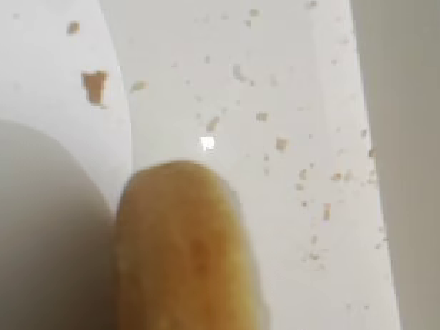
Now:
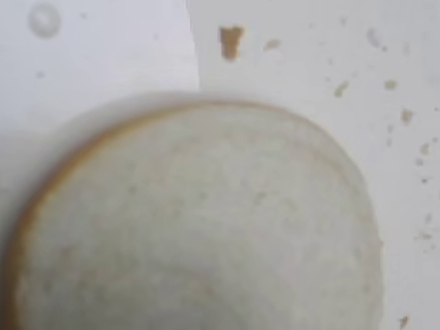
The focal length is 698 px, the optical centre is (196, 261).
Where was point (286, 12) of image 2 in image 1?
[149, 55]
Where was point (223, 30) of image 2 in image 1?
[86, 76]
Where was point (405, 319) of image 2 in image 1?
out of view
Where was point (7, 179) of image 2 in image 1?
out of view
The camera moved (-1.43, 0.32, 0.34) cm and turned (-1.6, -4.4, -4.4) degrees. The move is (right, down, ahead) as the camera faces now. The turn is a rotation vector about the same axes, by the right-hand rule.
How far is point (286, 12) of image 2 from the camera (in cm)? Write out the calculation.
Same point in image 1: (149, 55)
Lens distortion: small
With the camera's turn undone = (149, 55) rotated by (1.6, 4.4, 4.4) degrees = (219, 33)
Parallax in x = 219 − 286 = -67 px
Pixels from centre = 219 − 196 = 23 px
Depth = (focal length × move right − pixels from centre × move ahead) / parallax = (698 × (-1.43) − 23 × 0.34) / (-67) = (-998.14 − 7.82) / (-67) = -1005.96 / (-67) = 15.0 cm
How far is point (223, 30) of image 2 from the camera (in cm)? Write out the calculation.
Same point in image 1: (86, 76)
Lens distortion: small
With the camera's turn undone = (86, 76) rotated by (1.6, 4.4, 4.4) degrees = (155, 51)
Parallax in x = 155 − 223 = -68 px
Pixels from centre = 155 − 196 = -41 px
Depth = (focal length × move right − pixels from centre × move ahead) / parallax = (698 × (-1.43) − (-41) × 0.34) / (-68) = (-998.14 − (-13.94)) / (-68) = -984.2 / (-68) = 14.5 cm
